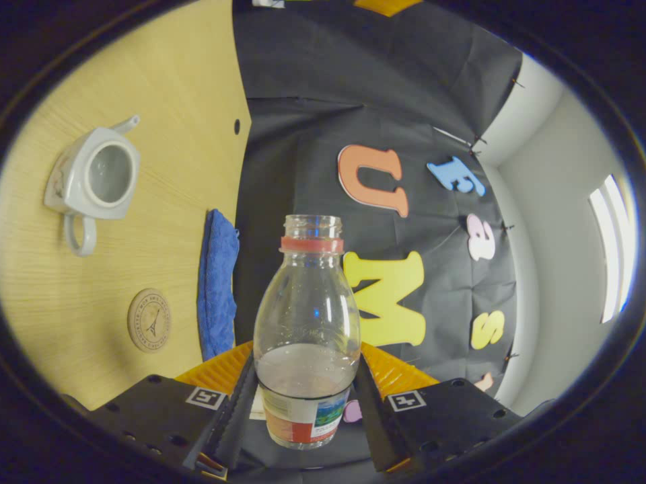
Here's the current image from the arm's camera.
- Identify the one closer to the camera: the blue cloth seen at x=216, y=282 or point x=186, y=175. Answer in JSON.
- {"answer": "point x=186, y=175"}
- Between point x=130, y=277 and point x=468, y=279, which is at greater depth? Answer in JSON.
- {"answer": "point x=468, y=279"}
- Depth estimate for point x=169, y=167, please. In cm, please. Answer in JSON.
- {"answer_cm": 28.8}
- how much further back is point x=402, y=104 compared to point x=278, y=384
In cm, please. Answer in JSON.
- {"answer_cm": 80.4}
